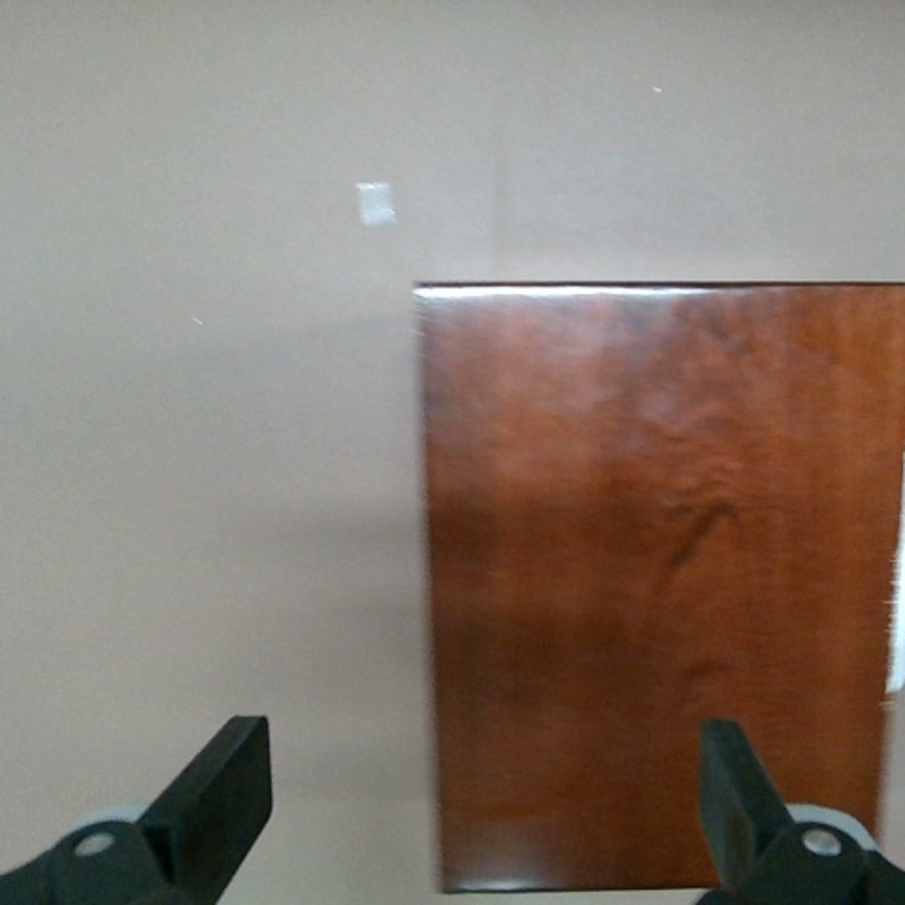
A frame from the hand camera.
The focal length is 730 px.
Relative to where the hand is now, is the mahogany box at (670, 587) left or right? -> Right
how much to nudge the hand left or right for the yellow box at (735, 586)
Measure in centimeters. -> I can't tell, because I don't see any yellow box.
